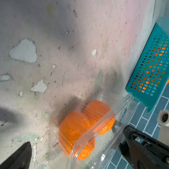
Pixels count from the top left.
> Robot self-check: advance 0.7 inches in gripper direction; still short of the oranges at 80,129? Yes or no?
Yes.
